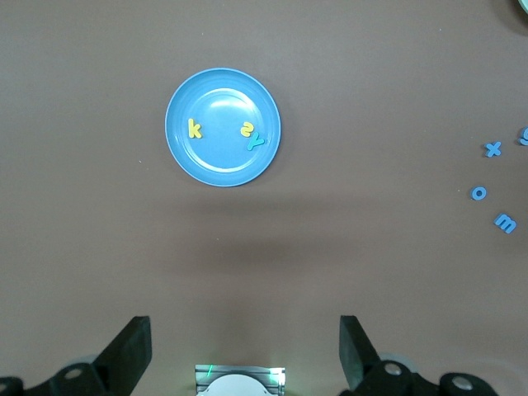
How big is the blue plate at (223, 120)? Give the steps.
Actual size ≈ 19.7 cm
Edge pixels: (222, 68), (222, 186)
Size in pixels = 186 - 68 = 118 px
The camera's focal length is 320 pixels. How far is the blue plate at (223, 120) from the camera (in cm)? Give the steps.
Depth = focal length × actual size / size in pixels = 320 × 19.7 / 118 = 53.4 cm
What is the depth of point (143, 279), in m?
0.64
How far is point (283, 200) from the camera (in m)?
0.59
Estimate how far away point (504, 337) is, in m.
0.65
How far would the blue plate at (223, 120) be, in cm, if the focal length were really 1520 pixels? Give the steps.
Depth = focal length × actual size / size in pixels = 1520 × 19.7 / 118 = 253.8 cm
